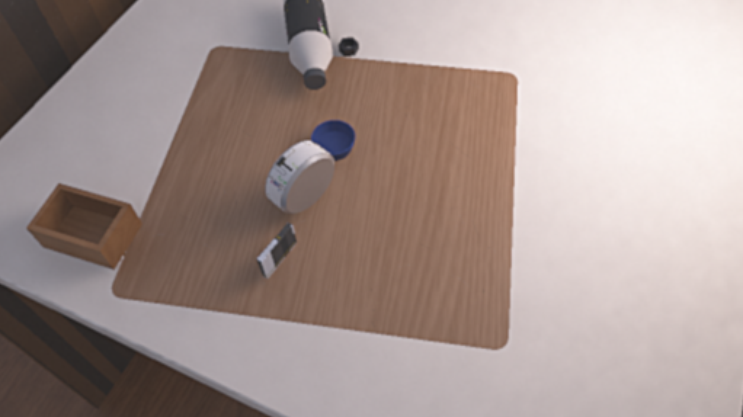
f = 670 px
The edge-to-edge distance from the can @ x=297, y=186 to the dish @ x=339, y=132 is 1.4 cm.
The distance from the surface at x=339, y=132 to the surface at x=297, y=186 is 13.9 cm.
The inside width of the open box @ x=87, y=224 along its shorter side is 5.1 cm.
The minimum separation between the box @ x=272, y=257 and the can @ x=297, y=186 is 2.0 cm.
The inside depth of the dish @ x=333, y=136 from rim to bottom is 1.7 cm.
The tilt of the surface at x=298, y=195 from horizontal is 90°.
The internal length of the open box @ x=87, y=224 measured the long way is 8.4 cm.
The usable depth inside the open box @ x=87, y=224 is 3.9 cm.
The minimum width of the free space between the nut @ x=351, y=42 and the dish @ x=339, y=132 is 13.4 cm.
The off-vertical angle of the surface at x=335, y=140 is 90°.
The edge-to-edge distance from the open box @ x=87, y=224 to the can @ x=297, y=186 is 15.5 cm.
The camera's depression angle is 58°.
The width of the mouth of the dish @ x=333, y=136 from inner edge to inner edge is 5.4 cm.
